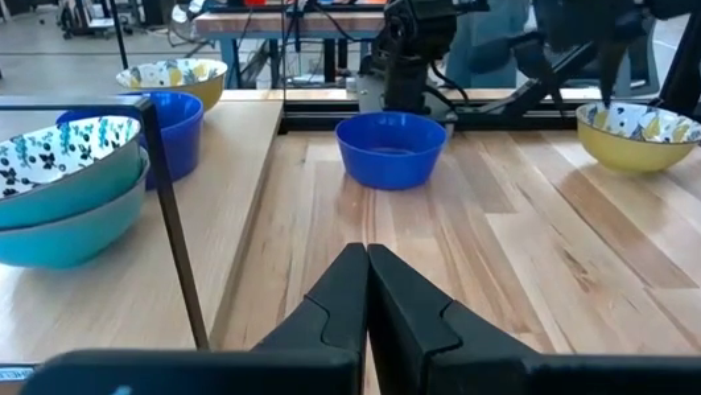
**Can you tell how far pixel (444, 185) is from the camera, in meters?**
Around 0.460 m.

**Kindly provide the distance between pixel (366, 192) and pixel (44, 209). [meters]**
They're about 0.292 m apart.

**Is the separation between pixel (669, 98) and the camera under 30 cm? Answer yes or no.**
no

